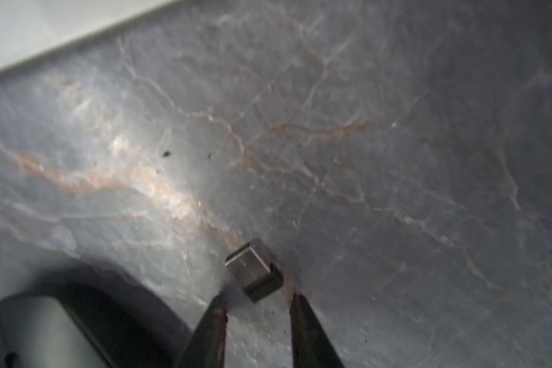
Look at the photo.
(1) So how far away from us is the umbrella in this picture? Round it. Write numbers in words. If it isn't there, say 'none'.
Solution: none
